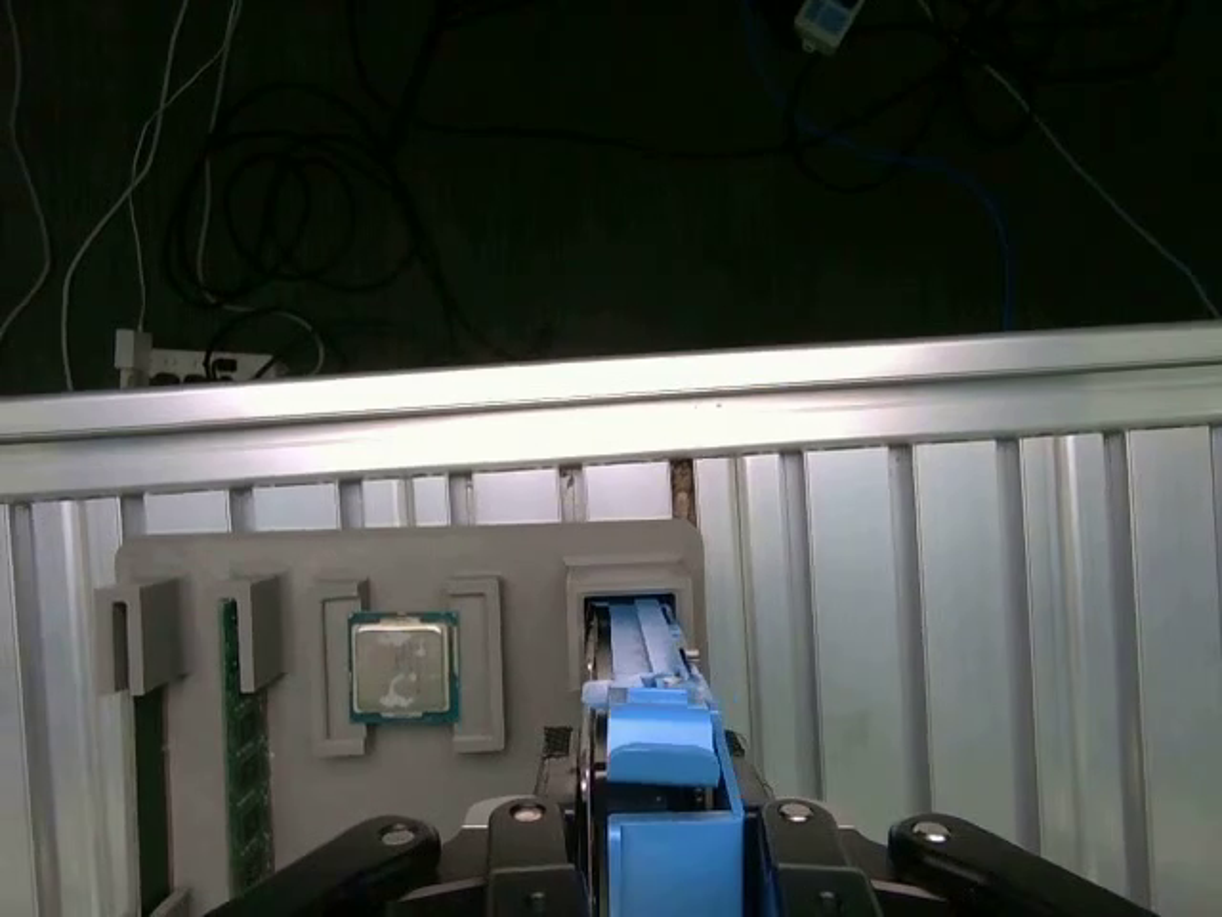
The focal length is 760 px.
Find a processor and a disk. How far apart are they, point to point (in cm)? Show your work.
Processor: pixel (403, 669), depth ~ 25.1 cm
Disk: pixel (640, 640), depth ~ 18.5 cm
Gap in the image plane ~ 8.0 cm
Depth gap = 25.1 - 18.5 = 6.6 cm
Distance = sqrt(gap in the image plane**2 + depth gap**2) = sqrt(8.0**2 + 6.6**2) = 10.4 cm
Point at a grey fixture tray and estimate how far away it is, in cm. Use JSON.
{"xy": [193, 562], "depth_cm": 26.4}
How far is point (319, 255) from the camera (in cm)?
109.0
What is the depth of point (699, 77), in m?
1.078
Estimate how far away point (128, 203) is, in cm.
109.9
